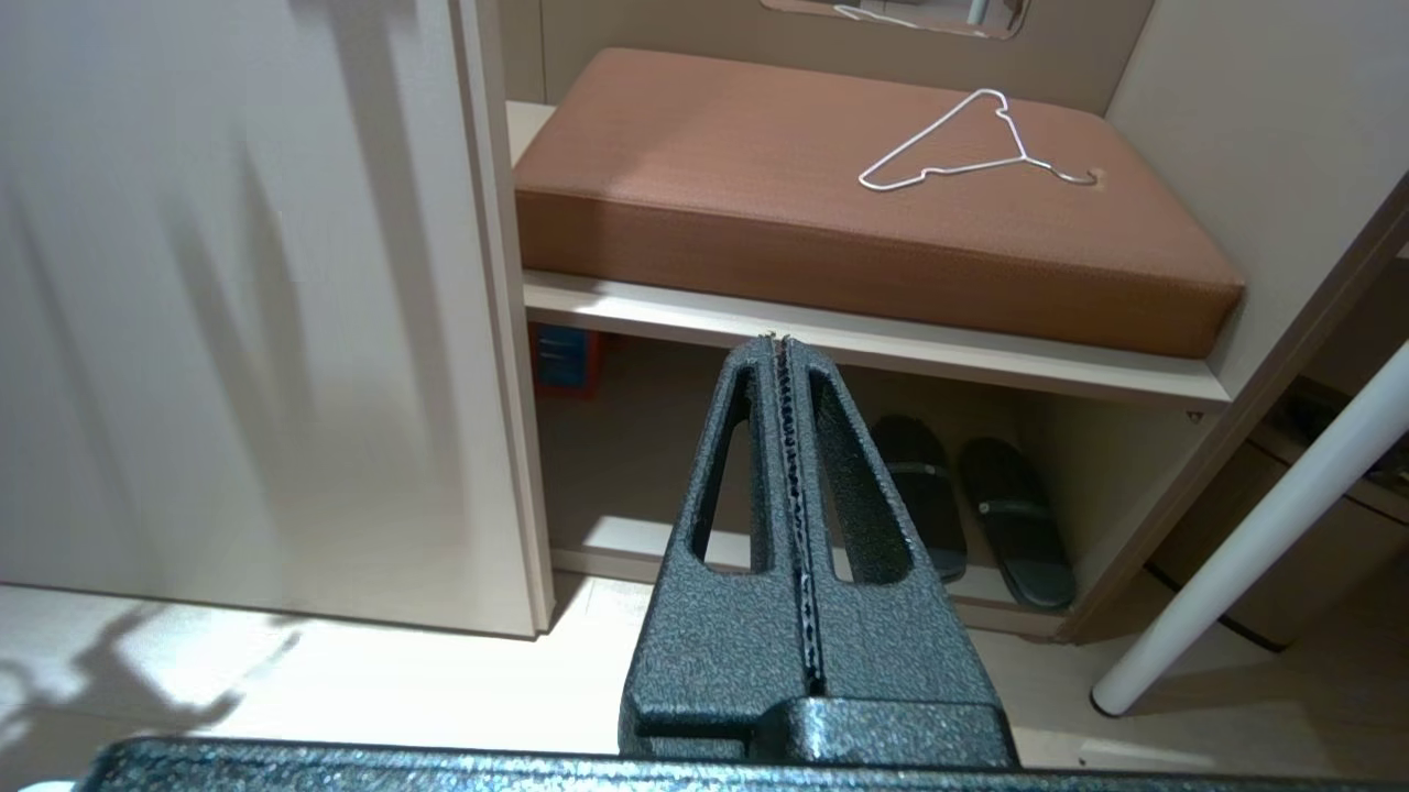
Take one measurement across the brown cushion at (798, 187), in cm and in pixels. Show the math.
True size ≈ 66.8 cm
Edge pixels: (526, 150), (1215, 244)
Apparent size = sqrt((1215 - 526)^2 + (244 - 150)^2) = 695 px
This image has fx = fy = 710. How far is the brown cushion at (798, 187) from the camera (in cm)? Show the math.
Distance from the camera = focal length * true size / apparent size = 710 * 66.8 / 695 = 68.2 cm
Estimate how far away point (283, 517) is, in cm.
74.5
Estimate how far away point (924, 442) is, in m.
1.05
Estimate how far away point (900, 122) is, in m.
0.83
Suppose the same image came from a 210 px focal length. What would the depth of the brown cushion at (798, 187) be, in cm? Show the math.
Distance from the camera = focal length * true size / apparent size = 210 * 66.8 / 695 = 20.2 cm
